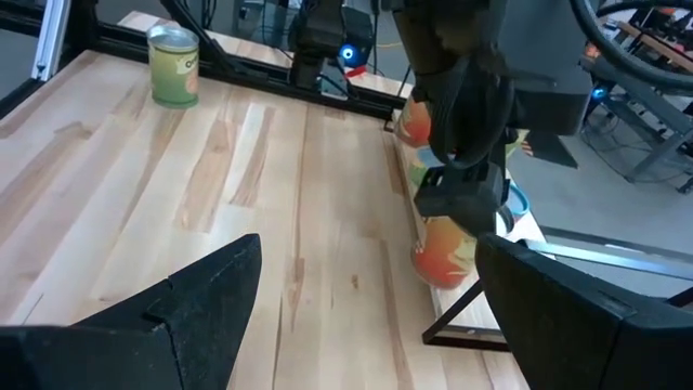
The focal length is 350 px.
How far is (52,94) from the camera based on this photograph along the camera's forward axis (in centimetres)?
48.8

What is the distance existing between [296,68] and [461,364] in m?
0.523

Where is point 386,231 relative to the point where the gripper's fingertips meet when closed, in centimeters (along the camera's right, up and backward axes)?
(4.7, -3.4, -37.4)

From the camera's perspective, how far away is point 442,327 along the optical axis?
14.04 inches

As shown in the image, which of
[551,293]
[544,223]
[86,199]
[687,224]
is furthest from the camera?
[687,224]

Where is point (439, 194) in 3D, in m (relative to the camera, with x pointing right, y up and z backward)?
(0.064, -0.001, -0.238)

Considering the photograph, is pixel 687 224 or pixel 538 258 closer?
pixel 538 258

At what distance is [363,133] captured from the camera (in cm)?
63.9

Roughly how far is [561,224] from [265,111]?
2043 millimetres

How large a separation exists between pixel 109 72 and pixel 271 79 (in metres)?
0.257

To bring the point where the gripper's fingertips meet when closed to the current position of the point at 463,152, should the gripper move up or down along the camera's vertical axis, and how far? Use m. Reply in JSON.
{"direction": "up", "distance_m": 0.048}

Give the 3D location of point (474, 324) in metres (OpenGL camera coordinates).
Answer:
(0.137, -0.137, -0.365)

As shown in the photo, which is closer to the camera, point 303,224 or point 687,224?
point 303,224

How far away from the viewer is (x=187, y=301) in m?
0.065

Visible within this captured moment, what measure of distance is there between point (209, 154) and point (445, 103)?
35.1 centimetres

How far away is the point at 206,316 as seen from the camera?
2.83 inches

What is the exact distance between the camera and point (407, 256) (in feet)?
1.517

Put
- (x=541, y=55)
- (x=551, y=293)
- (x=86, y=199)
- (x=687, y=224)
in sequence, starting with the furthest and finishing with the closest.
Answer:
(x=687, y=224)
(x=86, y=199)
(x=541, y=55)
(x=551, y=293)

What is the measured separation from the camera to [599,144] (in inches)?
120.98

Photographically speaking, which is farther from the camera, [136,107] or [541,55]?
[136,107]

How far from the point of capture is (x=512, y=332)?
8.9cm

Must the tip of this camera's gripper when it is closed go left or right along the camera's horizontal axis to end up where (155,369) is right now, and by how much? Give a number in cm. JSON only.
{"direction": "left", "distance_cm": 4.1}

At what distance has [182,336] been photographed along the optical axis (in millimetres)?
63

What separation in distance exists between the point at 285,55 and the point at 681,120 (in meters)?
3.124

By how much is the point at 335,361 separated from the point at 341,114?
1.470 feet

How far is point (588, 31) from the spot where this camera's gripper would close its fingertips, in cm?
16.5

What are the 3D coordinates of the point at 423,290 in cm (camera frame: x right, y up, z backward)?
(9.9, -12.0, -43.2)
